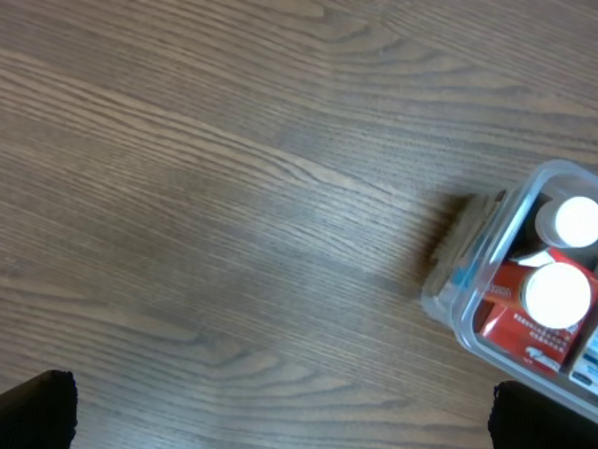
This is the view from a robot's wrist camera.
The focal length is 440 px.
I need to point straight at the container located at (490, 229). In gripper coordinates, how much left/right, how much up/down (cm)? right 12.9 centimeters, then down 3.9 centimeters
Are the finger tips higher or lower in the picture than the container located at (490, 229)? lower
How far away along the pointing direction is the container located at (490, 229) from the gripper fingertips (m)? 0.174 meters
